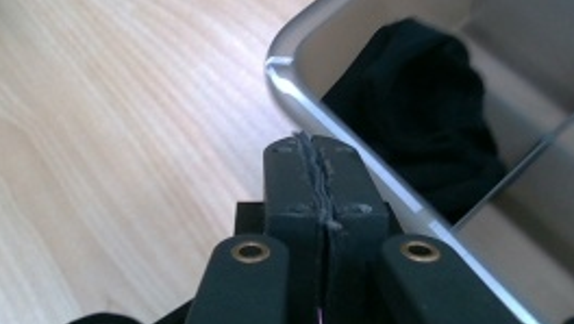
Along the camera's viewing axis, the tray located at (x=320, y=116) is 14 centimetres out.
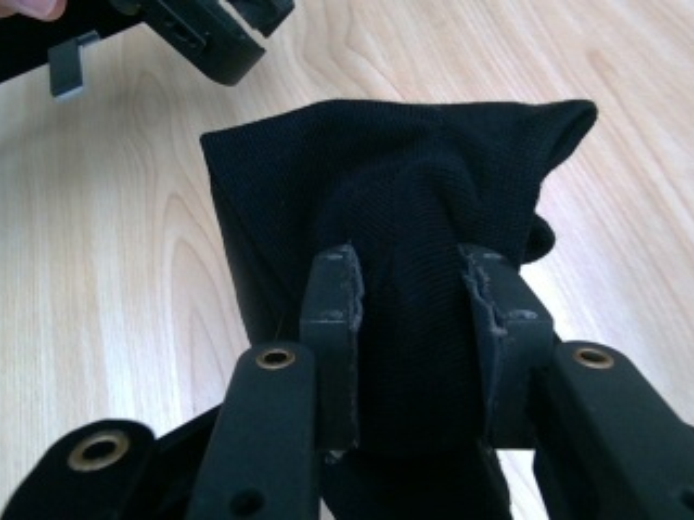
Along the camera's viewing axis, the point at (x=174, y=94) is 28 centimetres out.
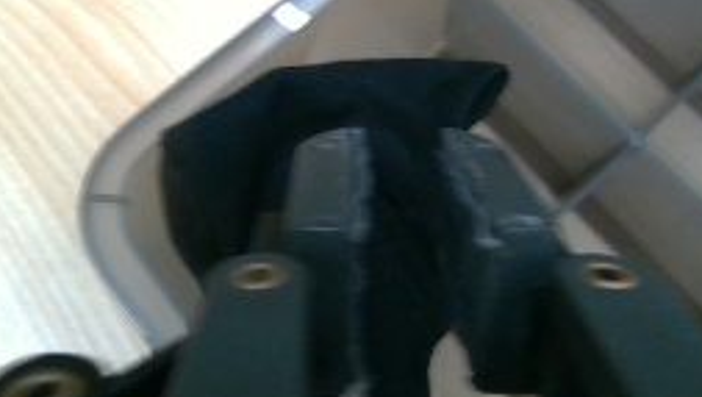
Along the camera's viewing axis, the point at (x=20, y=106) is 23 centimetres out.
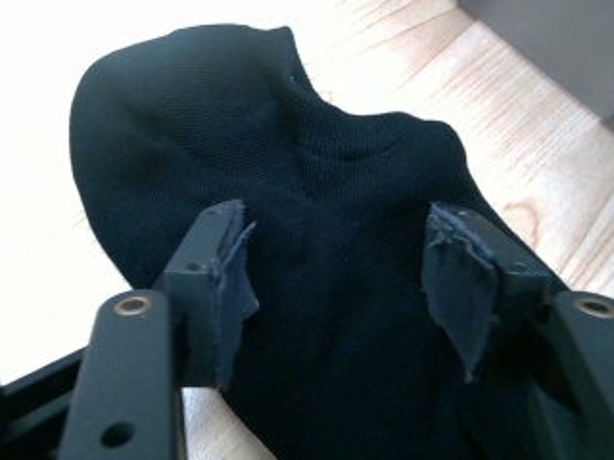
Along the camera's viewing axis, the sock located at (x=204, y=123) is 12 centimetres out.
